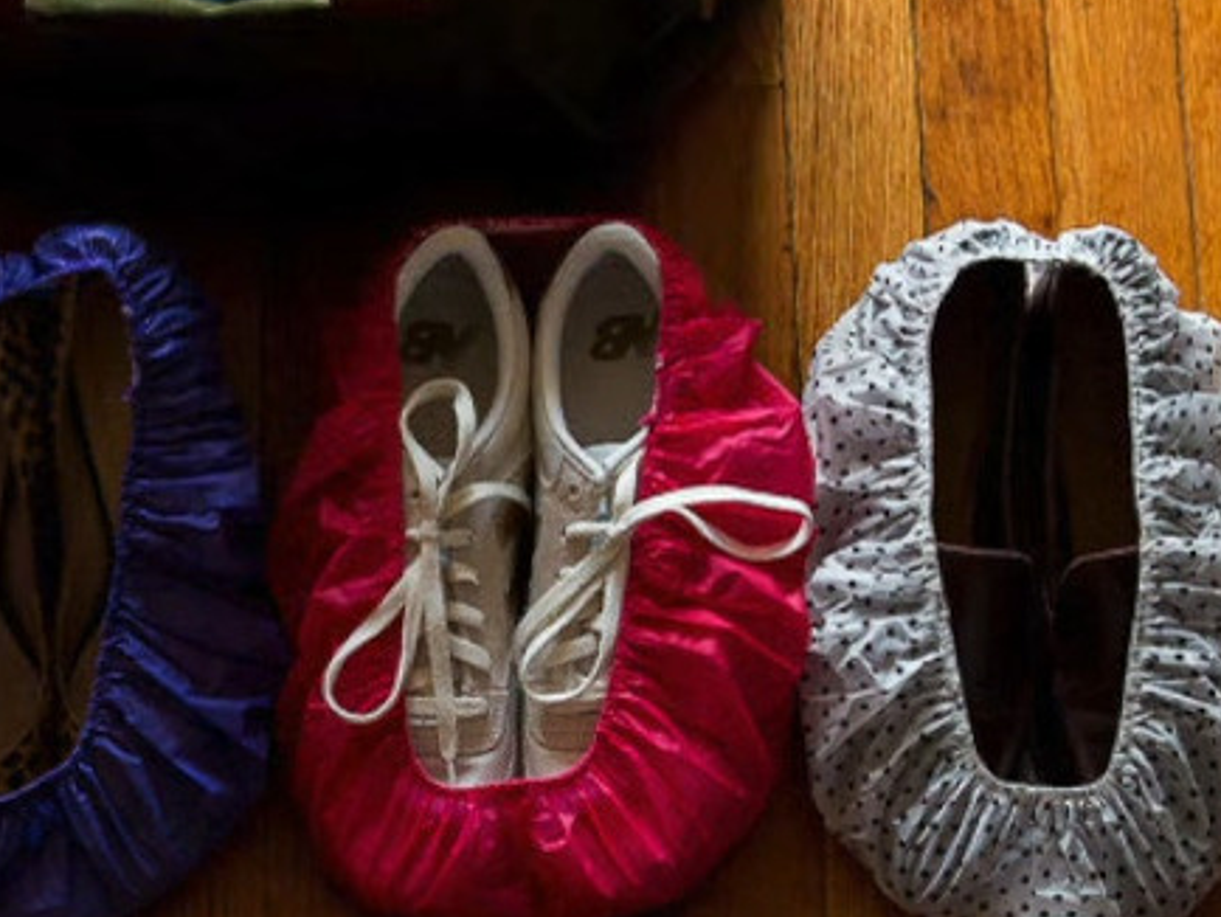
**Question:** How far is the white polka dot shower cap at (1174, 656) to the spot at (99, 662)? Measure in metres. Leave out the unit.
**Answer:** 0.439

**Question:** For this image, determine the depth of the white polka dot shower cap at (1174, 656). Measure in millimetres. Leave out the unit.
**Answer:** 1438

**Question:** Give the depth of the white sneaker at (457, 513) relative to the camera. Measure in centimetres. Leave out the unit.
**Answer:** 147.0

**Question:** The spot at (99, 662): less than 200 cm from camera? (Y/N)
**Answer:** Y

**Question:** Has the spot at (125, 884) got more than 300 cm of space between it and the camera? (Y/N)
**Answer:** N

